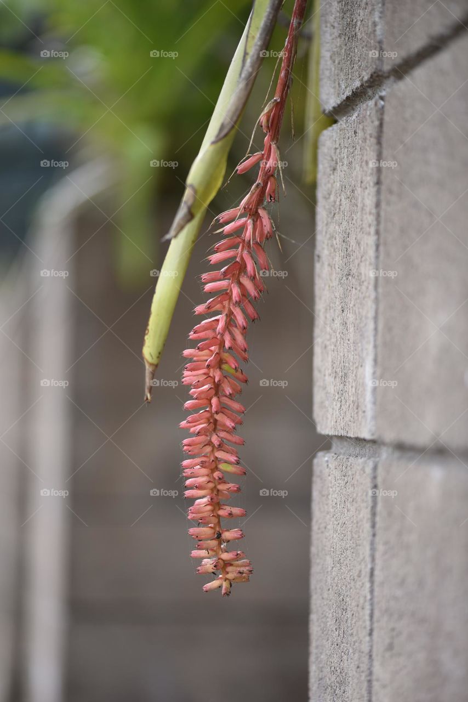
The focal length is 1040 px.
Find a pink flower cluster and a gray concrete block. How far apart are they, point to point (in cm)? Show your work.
Pink flower cluster: at (226, 370), depth ≈ 57.9 cm
Gray concrete block: at (347, 273), depth ≈ 63.2 cm
Gap in the image plane ≈ 9.3 cm
Depth gap = 63.2 - 57.9 = 5.3 cm
Distance = √(gap in the image plane² + depth gap²) = √(9.3² + 5.3²) = 10.7 cm
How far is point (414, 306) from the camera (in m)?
0.567
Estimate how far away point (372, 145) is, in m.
0.596
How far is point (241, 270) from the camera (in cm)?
58.2
